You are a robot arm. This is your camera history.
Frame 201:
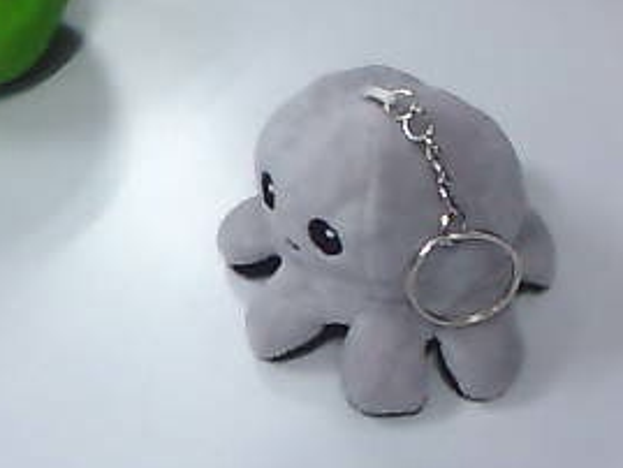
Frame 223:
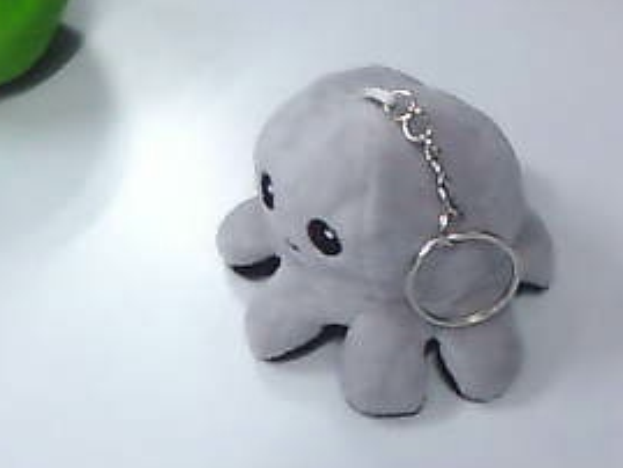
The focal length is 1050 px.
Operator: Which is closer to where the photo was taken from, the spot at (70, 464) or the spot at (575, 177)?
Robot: The spot at (70, 464)
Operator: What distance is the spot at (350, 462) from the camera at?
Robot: 24.1 cm
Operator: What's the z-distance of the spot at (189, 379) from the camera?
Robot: 26.0 cm
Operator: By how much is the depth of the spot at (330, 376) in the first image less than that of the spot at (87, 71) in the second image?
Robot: 8.5 cm
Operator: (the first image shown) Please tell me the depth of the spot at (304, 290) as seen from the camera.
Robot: 25.0 cm
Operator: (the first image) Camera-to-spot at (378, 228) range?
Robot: 22.6 cm
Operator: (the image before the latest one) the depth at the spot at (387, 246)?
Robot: 22.7 cm
